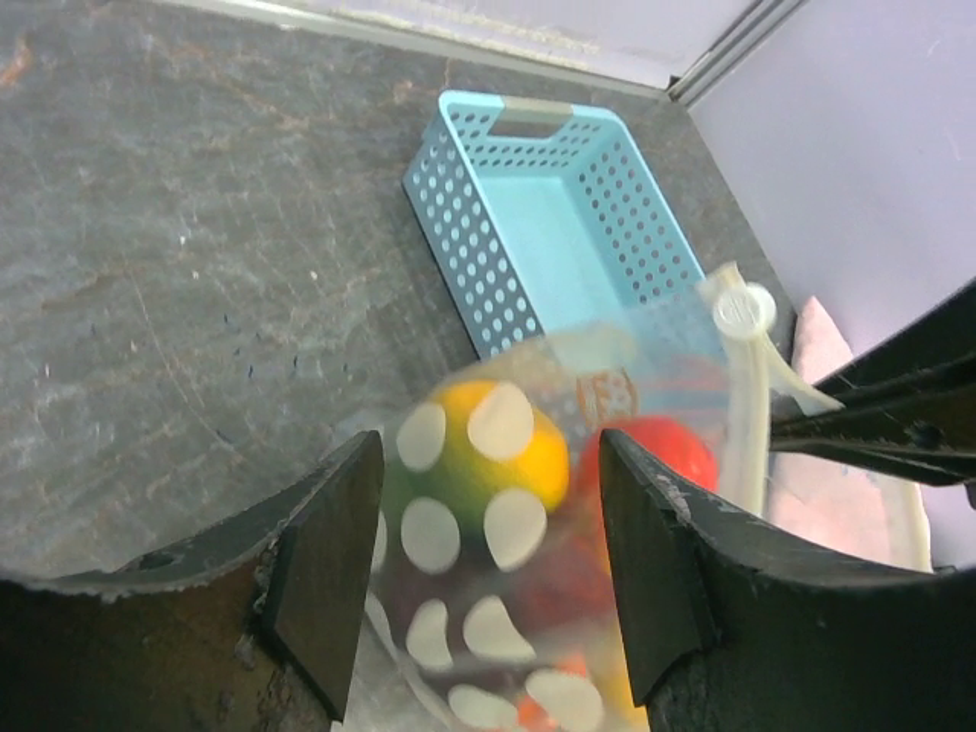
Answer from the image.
Query: In this image, how far are the gripper's fingertips from the light blue basket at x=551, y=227? (in m) Reply in plain English.
Result: Estimated at 0.431 meters.
